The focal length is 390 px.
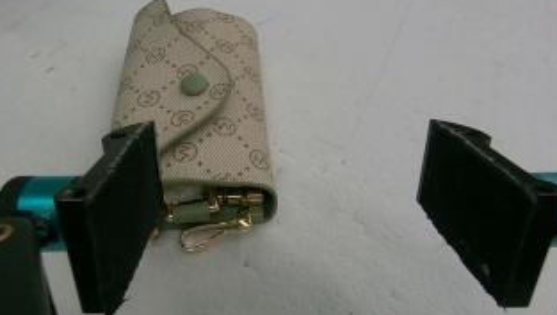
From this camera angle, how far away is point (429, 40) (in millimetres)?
246

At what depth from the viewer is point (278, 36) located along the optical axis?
0.227 meters

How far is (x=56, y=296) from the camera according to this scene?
0.397 feet

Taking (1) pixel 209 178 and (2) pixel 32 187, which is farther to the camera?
(1) pixel 209 178

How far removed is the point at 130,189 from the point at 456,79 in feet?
0.650

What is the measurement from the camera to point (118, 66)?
0.191 meters

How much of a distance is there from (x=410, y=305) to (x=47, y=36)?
21.4 centimetres

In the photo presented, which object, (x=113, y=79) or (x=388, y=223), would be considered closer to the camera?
(x=388, y=223)

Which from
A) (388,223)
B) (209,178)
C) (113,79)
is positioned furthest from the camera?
(113,79)

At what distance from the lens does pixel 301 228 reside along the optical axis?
150mm

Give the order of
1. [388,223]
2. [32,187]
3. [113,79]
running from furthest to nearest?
[113,79] → [388,223] → [32,187]

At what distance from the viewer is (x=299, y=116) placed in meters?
0.188

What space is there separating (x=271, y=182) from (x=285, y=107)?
2.42 inches

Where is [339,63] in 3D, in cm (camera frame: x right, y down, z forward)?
(3.3, -5.2, 21.9)

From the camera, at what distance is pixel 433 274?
0.476 feet

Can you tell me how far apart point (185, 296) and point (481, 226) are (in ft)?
0.301

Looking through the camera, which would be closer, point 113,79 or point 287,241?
point 287,241

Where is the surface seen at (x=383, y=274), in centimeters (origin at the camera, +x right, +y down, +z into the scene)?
(3.8, 4.3, 14.2)

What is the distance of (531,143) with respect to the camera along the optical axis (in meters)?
0.197

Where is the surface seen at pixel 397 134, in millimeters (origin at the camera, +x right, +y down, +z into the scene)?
(57, -11, 189)

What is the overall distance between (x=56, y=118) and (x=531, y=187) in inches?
6.78

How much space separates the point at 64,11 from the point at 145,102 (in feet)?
0.399

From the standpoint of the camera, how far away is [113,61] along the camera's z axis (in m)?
0.193
